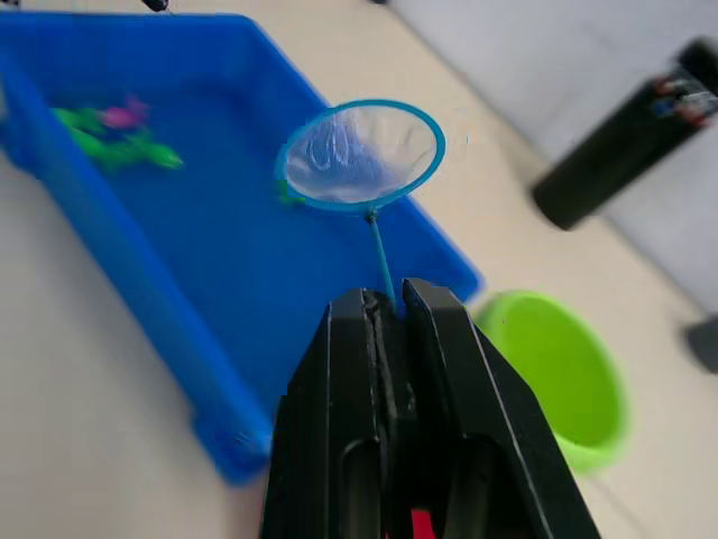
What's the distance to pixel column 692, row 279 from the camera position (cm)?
60.2
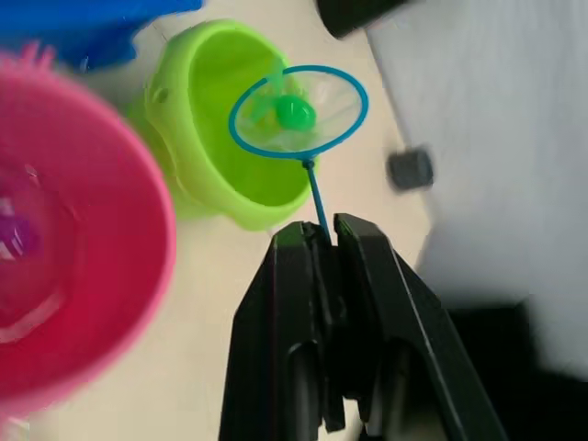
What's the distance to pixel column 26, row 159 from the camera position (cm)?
16.7
